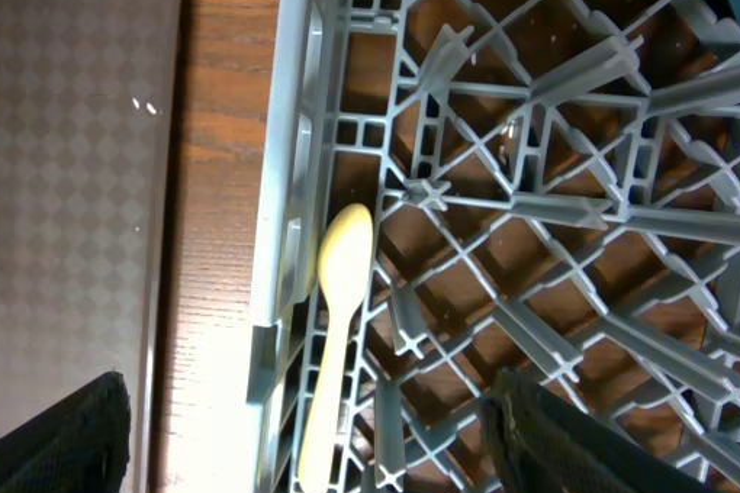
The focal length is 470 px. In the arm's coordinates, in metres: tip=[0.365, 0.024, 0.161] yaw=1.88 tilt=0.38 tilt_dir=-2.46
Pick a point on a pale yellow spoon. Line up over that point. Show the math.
Pale yellow spoon: pixel (344, 257)
Where the gripper would land: (340, 291)
Gap right in the picture: about 0.001 m
Gap up in the picture: about 0.016 m
Picture right, in the arm's axes = (cos(yaw), sin(yaw)) = (cos(1.88), sin(1.88)) = (-0.304, 0.953)
Picture up, in the arm's axes = (-sin(yaw), cos(yaw)) = (-0.953, -0.304)
Move = gap right * picture right + gap up * picture up = 0.001 * (-0.304, 0.953) + 0.016 * (-0.953, -0.304) = (-0.016, -0.004) m
New position = tip + move = (0.365, 0.024) + (-0.016, -0.004) = (0.349, 0.020) m
Length of the move = sqrt((-0.016)^2 + (-0.004)^2) = 0.016 m
Lined up before moving (within 0.02 m)? 0.016 < 0.02, so yes
